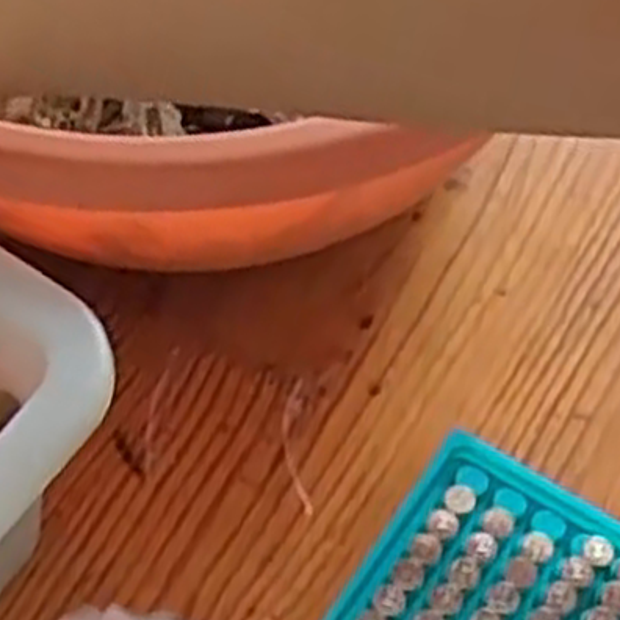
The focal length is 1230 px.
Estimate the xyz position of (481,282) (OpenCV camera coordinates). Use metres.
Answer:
(0.071, -0.011, 0.518)

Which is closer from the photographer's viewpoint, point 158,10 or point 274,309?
point 158,10

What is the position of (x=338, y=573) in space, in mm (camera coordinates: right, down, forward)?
(11, 97, 446)

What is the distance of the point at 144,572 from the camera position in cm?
44.1

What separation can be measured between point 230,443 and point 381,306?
0.088 metres

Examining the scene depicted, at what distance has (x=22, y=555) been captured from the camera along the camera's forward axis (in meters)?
0.448

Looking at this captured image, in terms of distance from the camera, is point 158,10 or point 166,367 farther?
point 166,367

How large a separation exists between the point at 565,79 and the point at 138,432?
238 millimetres

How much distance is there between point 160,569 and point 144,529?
0.055 feet

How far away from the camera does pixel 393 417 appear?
1.570 ft

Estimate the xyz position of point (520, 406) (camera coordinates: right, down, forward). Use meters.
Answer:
(0.082, 0.038, 0.485)

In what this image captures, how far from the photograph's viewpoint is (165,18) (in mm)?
297

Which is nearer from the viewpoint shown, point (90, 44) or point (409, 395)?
point (90, 44)

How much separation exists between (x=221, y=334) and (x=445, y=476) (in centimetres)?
10.8

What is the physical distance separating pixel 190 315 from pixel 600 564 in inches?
7.23

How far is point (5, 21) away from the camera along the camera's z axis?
29.7cm

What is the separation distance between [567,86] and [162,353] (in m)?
0.233

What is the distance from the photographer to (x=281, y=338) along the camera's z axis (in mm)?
496

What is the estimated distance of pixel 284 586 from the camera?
0.441 m

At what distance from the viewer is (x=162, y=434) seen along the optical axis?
470 mm

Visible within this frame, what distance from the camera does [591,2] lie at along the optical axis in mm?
277
